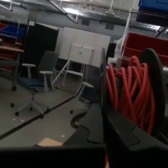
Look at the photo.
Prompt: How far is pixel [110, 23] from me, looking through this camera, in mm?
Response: 5119 mm.

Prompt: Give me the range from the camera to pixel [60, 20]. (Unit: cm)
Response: 542.3 cm.

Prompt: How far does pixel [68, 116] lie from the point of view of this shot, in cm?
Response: 316.9 cm.

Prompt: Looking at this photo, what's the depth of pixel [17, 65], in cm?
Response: 352.0 cm.

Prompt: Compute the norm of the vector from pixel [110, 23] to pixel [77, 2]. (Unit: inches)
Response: 47.3 in.

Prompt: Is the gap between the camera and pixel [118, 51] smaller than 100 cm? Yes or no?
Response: No.

